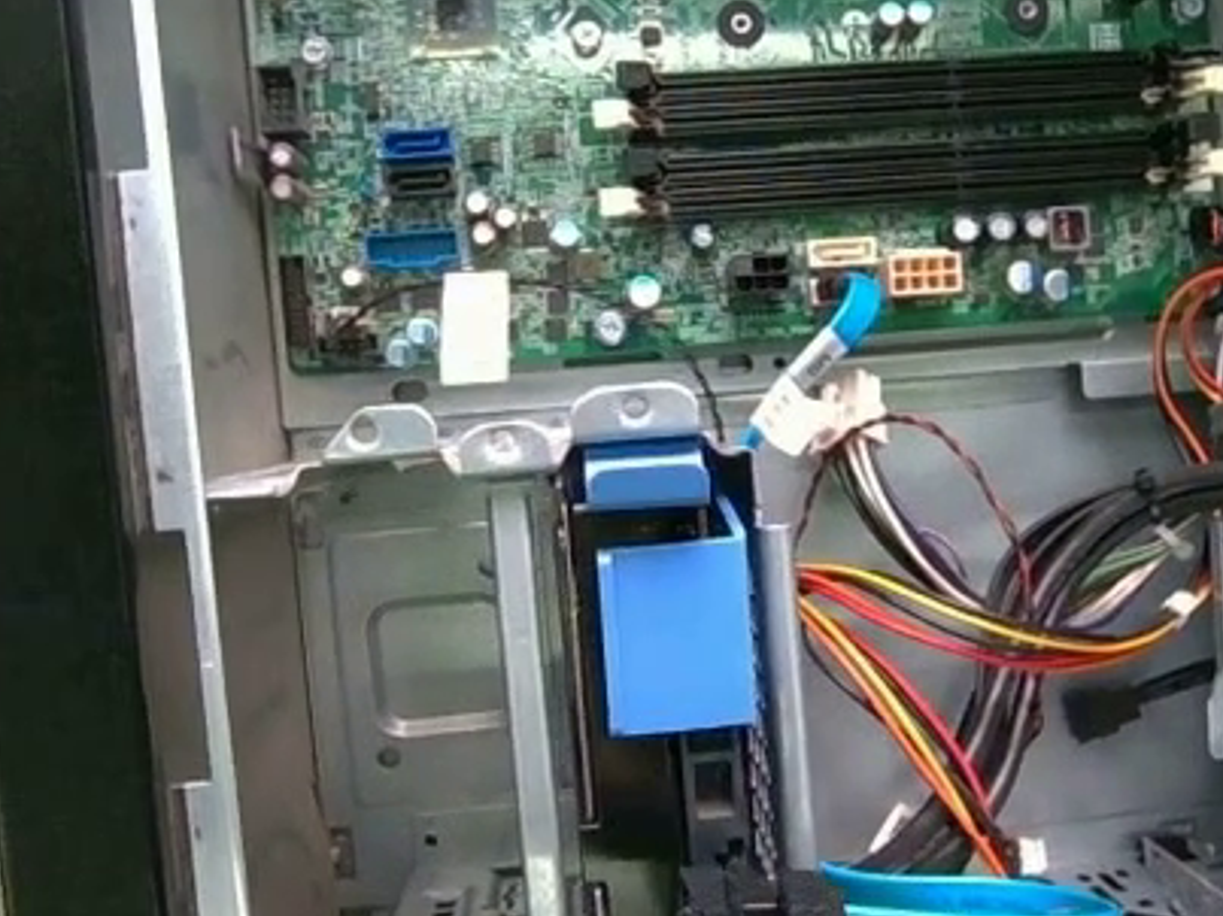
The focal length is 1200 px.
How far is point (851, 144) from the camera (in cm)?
30.6
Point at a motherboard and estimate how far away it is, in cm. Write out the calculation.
Pixel: (641, 22)
Edges: (254, 50), (1205, 2)
Size in pixels = sqrt((1205 - 254)^2 + (50 - 2)^2) = 952 px
True size ≈ 24.7 cm
Depth = focal length * true size / size in pixels = 1200 * 24.7 / 952 = 31.1 cm
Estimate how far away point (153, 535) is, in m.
0.150
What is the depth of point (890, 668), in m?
0.259
